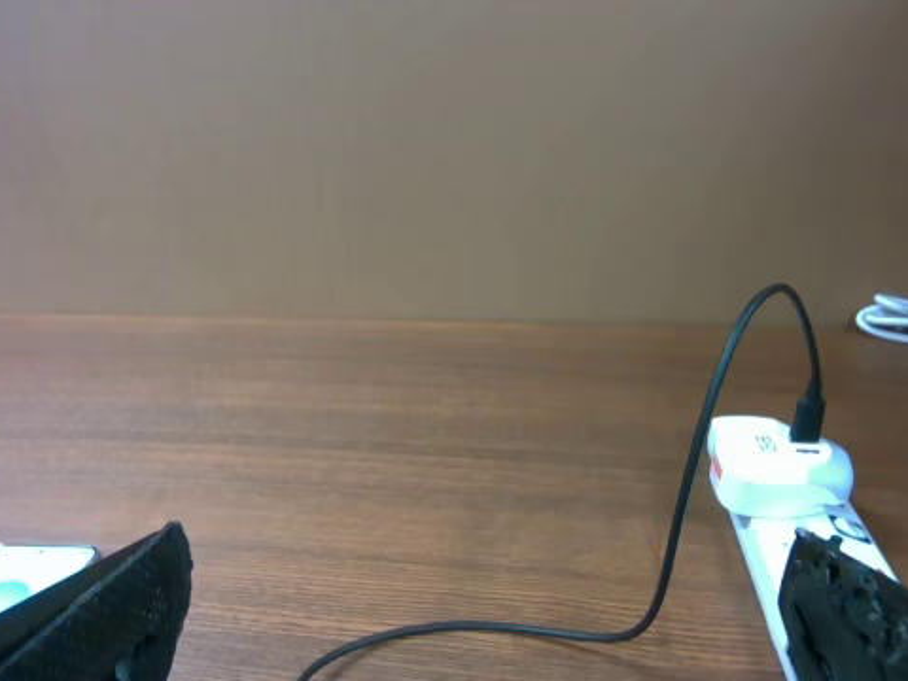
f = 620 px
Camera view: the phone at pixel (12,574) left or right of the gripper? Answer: left
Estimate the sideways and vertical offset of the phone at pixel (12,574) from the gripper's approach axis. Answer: left 26.1 centimetres; down 18.4 centimetres
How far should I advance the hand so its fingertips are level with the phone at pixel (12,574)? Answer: 17.5 centimetres
